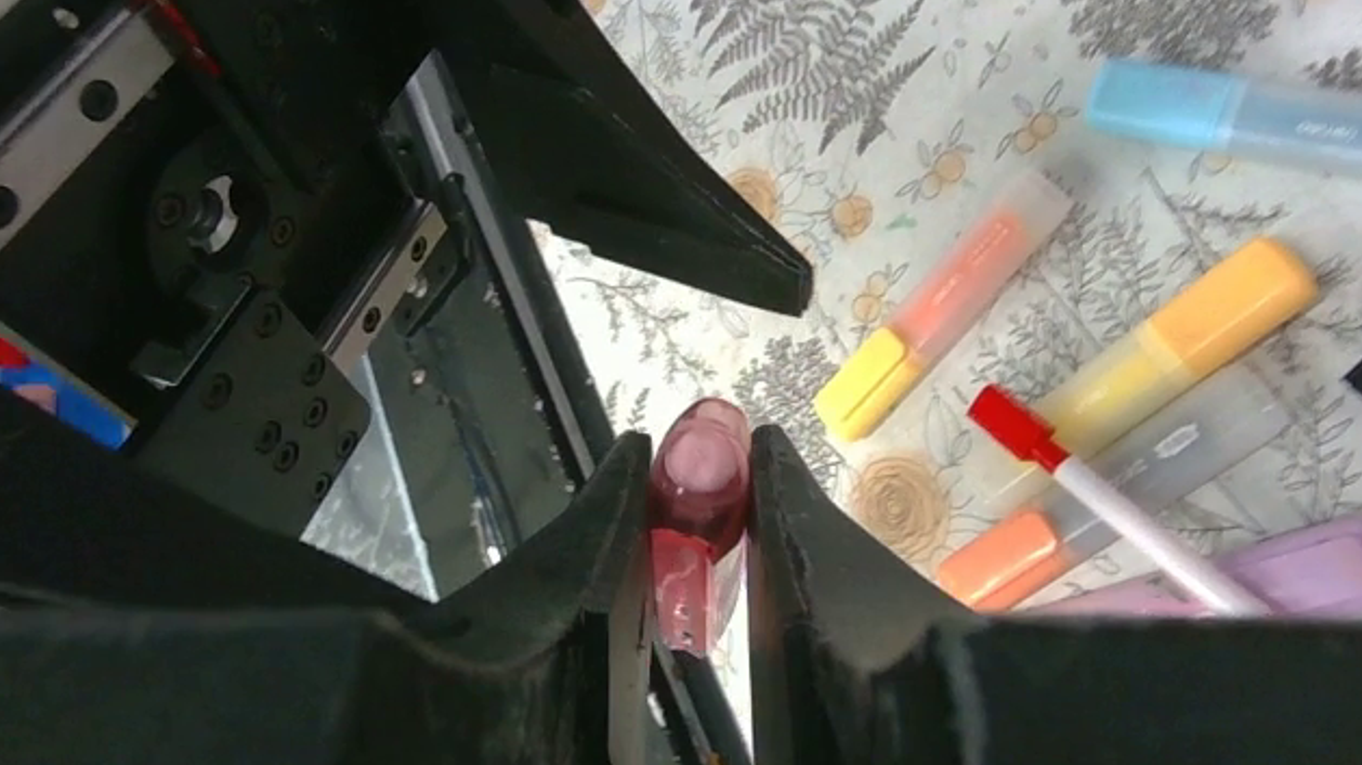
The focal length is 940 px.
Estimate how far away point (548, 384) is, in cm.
48.3
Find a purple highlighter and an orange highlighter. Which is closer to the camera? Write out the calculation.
Purple highlighter: pixel (1330, 571), depth ≈ 23.8 cm
Orange highlighter: pixel (897, 354), depth ≈ 33.2 cm
Comparison: 23.8 < 33.2
Answer: purple highlighter
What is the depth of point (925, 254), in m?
0.350
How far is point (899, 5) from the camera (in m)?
0.374
